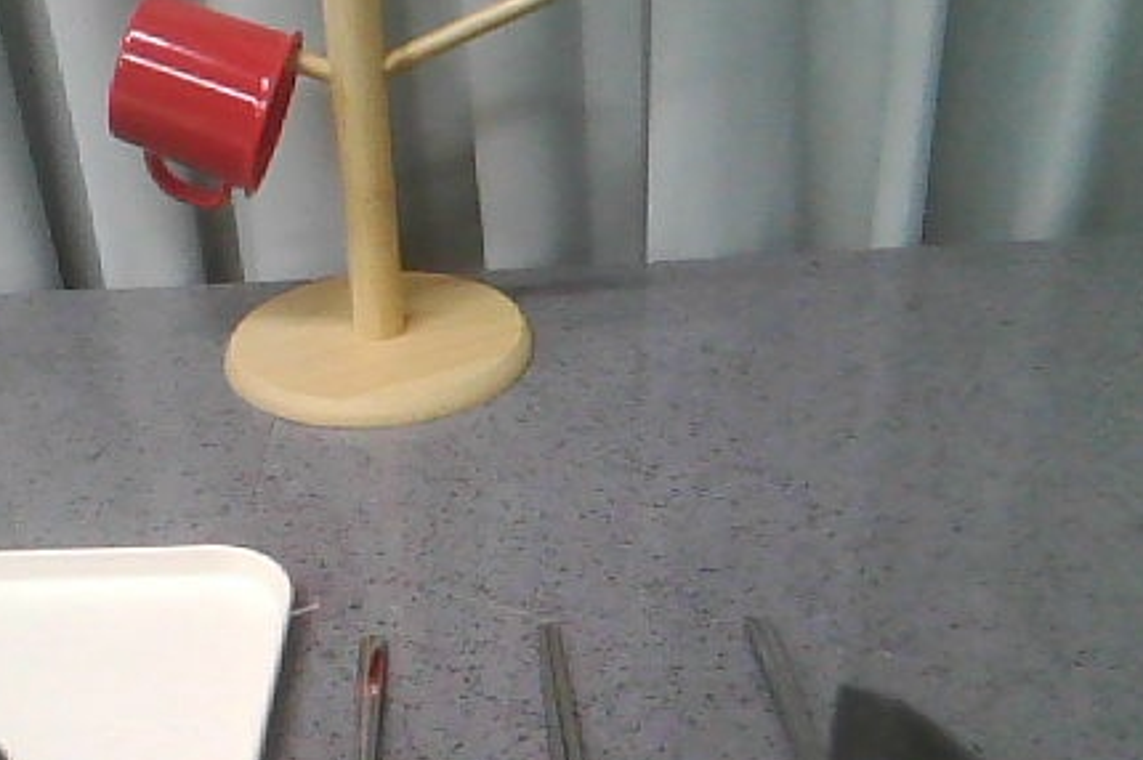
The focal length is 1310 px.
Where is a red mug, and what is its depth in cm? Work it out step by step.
Position in the image: (203, 89)
Edges: (113, 77), (281, 130)
Size in pixels = √((281 − 113)² + (130 − 77)²) = 176 px
True size ≈ 7.3 cm
Depth = focal length × true size ÷ size in pixels = 1310 × 7.3 ÷ 176 = 54.3 cm
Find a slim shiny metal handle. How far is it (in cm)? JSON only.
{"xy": [373, 649], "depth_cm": 44.9}
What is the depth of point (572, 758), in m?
0.398
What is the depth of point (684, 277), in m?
0.692
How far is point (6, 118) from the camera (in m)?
0.710
